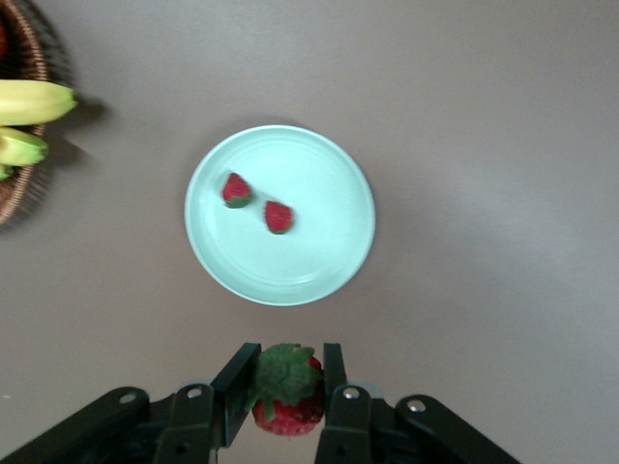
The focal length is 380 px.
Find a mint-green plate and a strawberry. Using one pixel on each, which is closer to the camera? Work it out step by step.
Mint-green plate: pixel (293, 166), depth ≈ 39.8 cm
Strawberry: pixel (286, 391), depth ≈ 12.7 cm
Depths: 12.7 < 39.8
Answer: strawberry
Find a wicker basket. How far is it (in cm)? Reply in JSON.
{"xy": [24, 60], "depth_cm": 35.6}
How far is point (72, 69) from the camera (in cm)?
37.5
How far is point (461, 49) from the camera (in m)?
0.362
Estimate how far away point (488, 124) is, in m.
0.384
